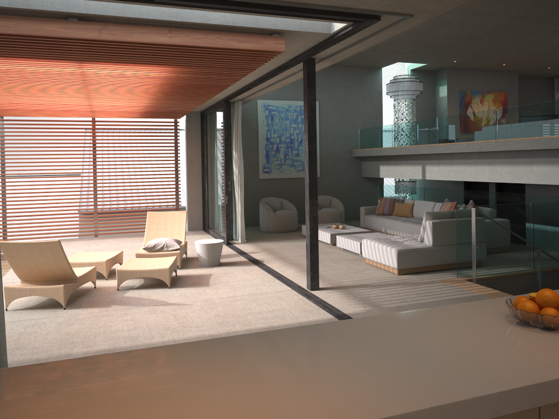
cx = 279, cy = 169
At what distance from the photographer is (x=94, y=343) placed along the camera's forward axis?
176 inches

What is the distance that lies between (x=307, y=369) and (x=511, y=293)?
614 centimetres

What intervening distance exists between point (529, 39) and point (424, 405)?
11267mm

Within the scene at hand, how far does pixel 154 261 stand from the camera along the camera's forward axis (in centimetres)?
690

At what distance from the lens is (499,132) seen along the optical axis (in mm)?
8699

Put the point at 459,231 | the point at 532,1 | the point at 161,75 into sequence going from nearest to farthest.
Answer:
the point at 161,75 → the point at 459,231 → the point at 532,1

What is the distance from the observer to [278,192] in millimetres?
12758

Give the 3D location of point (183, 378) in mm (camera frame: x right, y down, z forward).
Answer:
(-324, 711, 1633)

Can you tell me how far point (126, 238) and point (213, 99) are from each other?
12.7 feet

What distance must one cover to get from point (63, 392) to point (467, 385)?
130cm

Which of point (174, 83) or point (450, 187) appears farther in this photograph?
point (450, 187)

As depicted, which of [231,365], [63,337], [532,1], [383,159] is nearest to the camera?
[231,365]

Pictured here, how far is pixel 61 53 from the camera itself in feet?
15.7

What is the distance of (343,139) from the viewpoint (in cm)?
1340

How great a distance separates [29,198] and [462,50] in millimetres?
14787

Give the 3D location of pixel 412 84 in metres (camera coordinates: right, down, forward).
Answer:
(3.64, -2.31, 13.15)

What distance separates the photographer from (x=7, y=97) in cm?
779

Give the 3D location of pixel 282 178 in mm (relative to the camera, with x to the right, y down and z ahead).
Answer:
(80, 241, 12794)

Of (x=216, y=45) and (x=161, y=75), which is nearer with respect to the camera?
(x=216, y=45)

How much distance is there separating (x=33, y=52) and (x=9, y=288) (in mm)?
2729

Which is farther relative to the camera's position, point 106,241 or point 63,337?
point 106,241

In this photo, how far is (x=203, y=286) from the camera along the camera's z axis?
653 centimetres

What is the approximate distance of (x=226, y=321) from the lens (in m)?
5.06
